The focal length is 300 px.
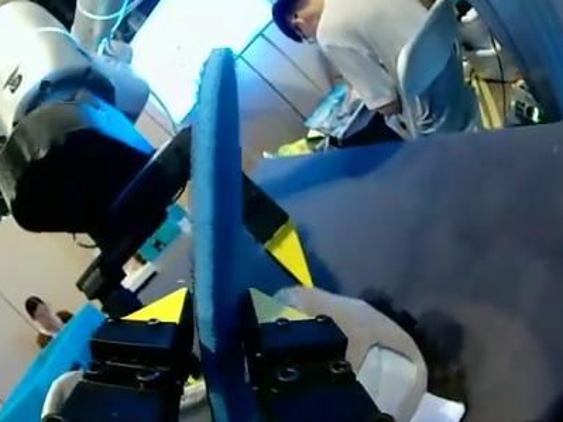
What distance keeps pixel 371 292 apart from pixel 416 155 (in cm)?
18.5

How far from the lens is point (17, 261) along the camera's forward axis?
1759 mm

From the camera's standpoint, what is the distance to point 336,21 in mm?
727

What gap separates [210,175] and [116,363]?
6.1 cm

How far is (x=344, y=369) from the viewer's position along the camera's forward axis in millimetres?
75

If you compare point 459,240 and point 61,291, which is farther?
point 61,291

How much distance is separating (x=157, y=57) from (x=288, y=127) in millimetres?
1041

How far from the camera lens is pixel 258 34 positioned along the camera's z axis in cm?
159.2

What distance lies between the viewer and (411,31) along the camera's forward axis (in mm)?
669

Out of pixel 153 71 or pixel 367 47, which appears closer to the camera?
pixel 367 47

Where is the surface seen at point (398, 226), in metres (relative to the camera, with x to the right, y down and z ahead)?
(0.120, 0.018, 0.288)

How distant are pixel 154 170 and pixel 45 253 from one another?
2.733m

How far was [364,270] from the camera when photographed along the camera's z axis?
0.927 feet

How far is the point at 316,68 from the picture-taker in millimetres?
1777

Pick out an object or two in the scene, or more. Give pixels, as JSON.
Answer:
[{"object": "insole", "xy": [213, 182]}]

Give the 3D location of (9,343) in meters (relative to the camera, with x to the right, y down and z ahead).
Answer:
(-1.905, 1.102, 1.355)

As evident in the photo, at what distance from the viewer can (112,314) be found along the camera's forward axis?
163mm

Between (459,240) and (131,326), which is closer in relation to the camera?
(131,326)
